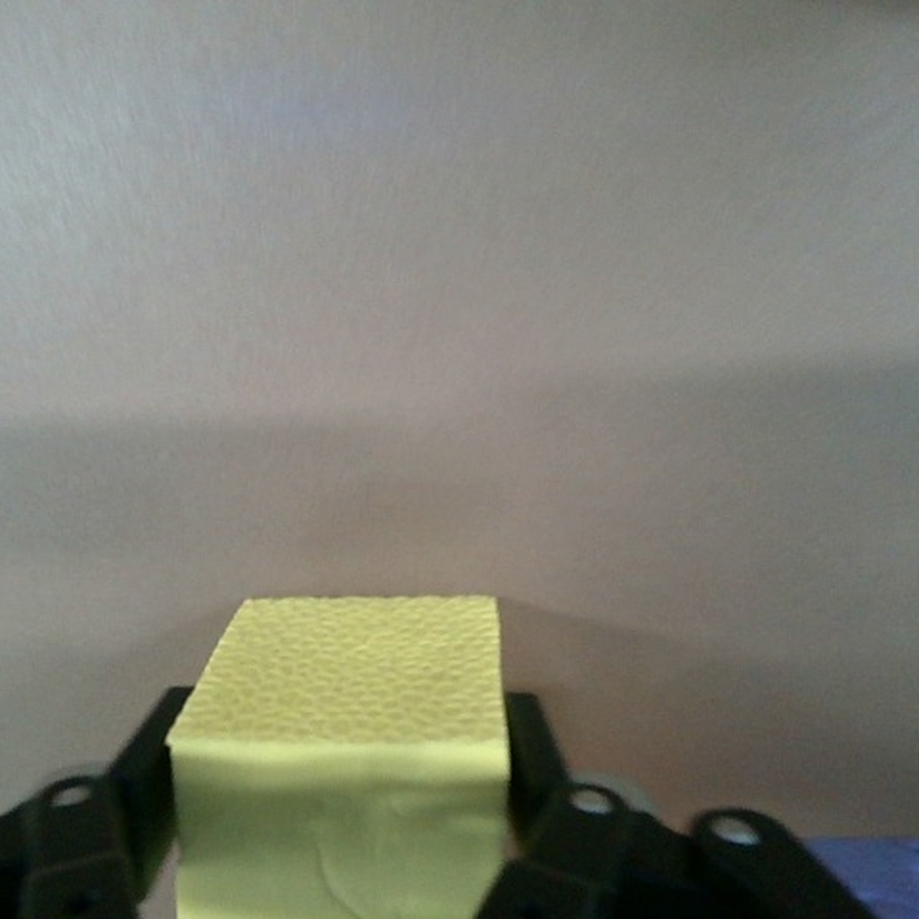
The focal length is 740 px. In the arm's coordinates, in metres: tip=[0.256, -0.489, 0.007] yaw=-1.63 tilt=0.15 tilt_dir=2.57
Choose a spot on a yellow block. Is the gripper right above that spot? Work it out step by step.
Yellow block: at (339, 736)
Where the gripper would land: (351, 748)
Error right in the image ≈ 0.004 m
Error up in the image ≈ 0.024 m
Image right, in the arm's axes = (cos(yaw), sin(yaw)) = (cos(-1.63), sin(-1.63)) = (-0.059, -0.998)
Image up, in the arm's axes = (-sin(yaw), cos(yaw)) = (0.998, -0.059)
Move = error right · image right + error up · image up = 0.004 · (-0.059, -0.998) + 0.024 · (0.998, -0.059) = (0.024, -0.005) m
New position = tip + move = (0.256, -0.489) + (0.024, -0.005) = (0.280, -0.494) m
Distance to move = √(0.024² + (-0.005)²) = 0.025 m
Lined up (within 0.02 m)? 0.025 ≥ 0.02, so no
